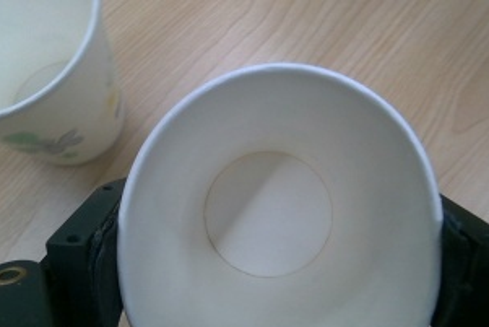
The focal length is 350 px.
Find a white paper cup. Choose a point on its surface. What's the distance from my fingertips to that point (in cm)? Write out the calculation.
Where the fingertips would meet: at (255, 201), depth ≈ 11.2 cm
White paper cup: at (278, 226), depth ≈ 13.9 cm
Forward = object depth − fingertip depth = 13.9 − 11.2 = 2.7 cm
Right of the fingertips ≈ 1.1 cm
Down from the fingertips ≈ 1.0 cm
Total distance = √(forward² + right² + down²) = √(2.7² + 1.1² + 1.0²) = 3.1 cm
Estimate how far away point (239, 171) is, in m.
0.140
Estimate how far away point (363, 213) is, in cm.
10.1
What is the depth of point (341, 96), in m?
0.082
